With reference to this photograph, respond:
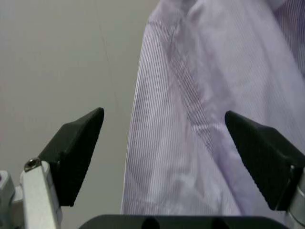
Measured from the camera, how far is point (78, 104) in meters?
0.57

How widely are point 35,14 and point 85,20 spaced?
166 mm

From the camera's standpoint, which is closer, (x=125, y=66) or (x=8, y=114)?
(x=8, y=114)

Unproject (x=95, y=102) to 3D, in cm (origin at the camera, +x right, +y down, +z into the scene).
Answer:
(-21.5, -3.6, 59.4)

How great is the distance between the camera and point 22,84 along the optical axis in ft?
1.67

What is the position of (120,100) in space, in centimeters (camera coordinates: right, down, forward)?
(-12.8, -4.5, 63.8)

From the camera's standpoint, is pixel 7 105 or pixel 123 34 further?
pixel 123 34

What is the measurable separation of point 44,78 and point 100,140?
25.4 cm

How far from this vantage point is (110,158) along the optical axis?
0.57 metres

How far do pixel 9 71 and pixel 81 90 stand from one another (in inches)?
8.60

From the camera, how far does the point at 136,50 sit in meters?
0.72

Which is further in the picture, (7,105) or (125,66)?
(125,66)

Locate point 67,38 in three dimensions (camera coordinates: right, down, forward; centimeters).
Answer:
(-32.2, -22.1, 58.8)

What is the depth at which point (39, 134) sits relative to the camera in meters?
0.50

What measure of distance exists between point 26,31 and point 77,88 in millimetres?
215

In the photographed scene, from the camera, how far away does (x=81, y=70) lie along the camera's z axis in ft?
1.96

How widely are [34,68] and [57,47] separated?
0.10 meters

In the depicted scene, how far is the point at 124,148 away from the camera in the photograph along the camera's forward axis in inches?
23.85

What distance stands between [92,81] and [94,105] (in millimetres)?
75

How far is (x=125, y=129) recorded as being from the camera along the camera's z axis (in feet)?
2.04

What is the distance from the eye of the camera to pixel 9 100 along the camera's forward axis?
19.19 inches
